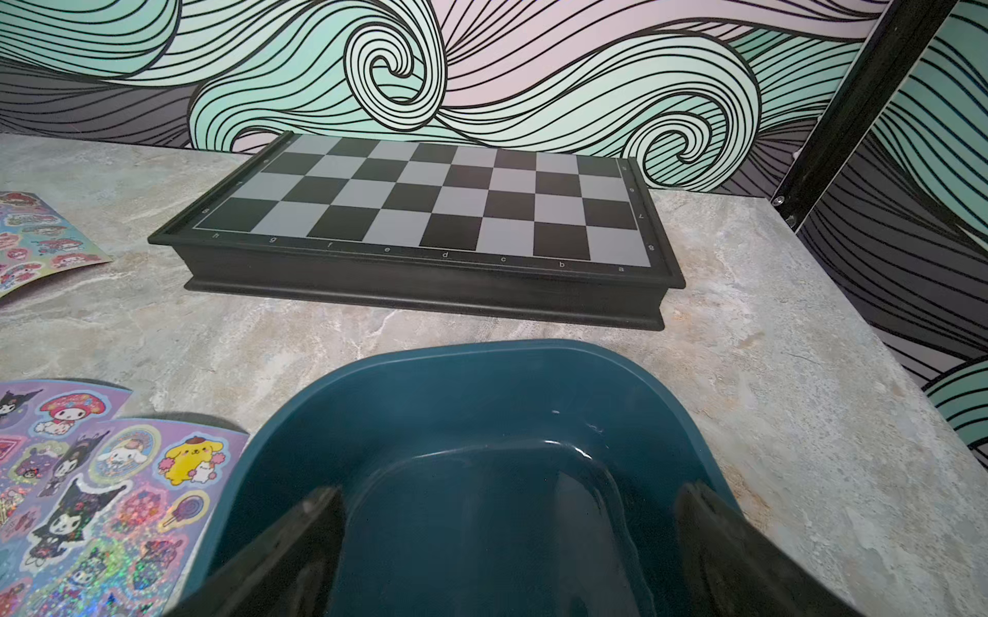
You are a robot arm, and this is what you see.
The horizontal offset in the image from the tool tip to the sticker sheet at [111, 487] is 0.186 m left.
Ignoring sideways offset, the sticker sheet at [111, 487] is ahead of the fingertips along the tool axis by 0.046 m.
